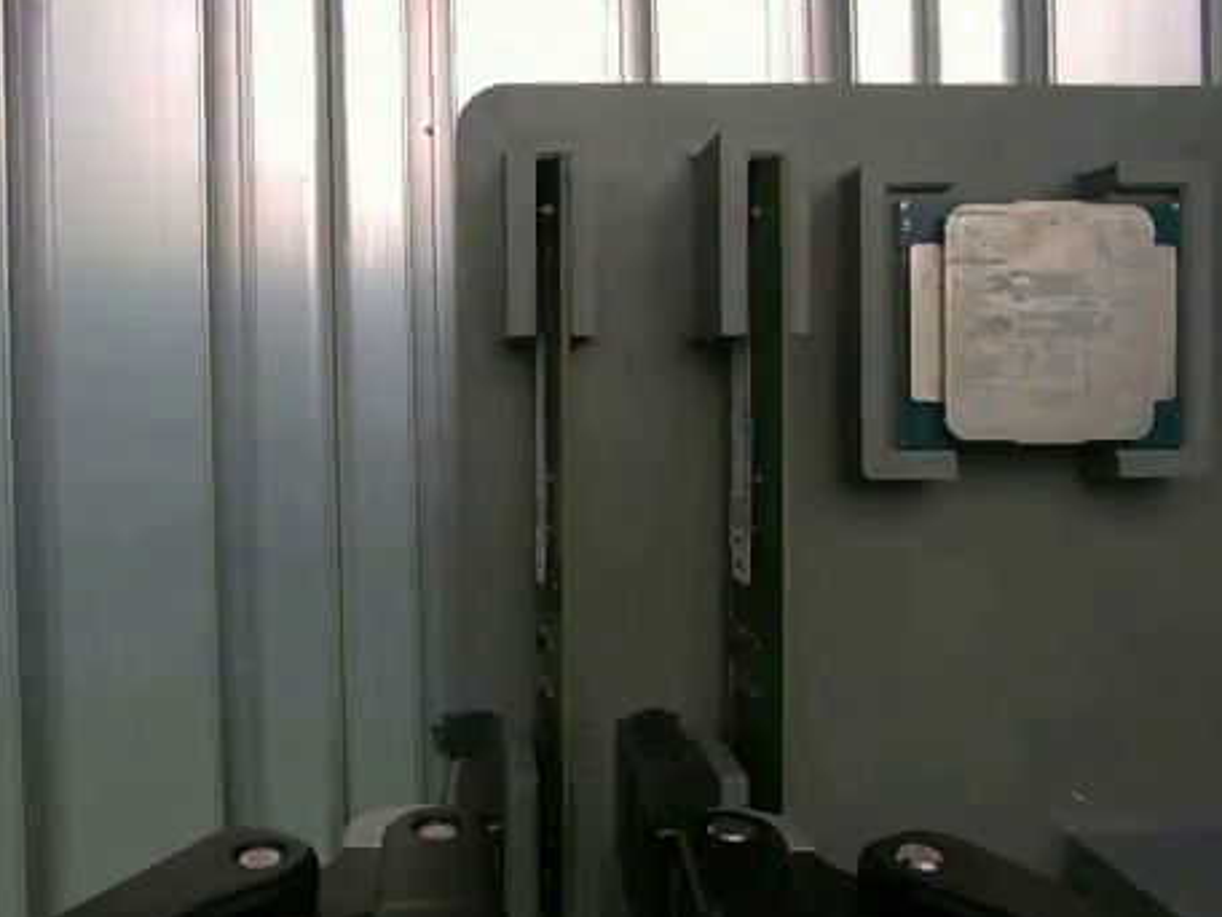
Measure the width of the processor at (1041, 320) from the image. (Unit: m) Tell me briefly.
Measured across, the processor at (1041, 320) comes to 0.05 m.
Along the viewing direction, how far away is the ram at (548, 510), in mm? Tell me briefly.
From where the picture was taken, the ram at (548, 510) is about 188 mm away.
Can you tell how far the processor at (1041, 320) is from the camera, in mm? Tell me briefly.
The camera is separated from the processor at (1041, 320) by 187 mm.
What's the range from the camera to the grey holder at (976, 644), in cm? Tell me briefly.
The grey holder at (976, 644) sits 20 cm from the camera.
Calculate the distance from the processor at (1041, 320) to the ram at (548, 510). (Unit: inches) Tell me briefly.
Taking depth into account, the processor at (1041, 320) and the ram at (548, 510) are 4 in apart.
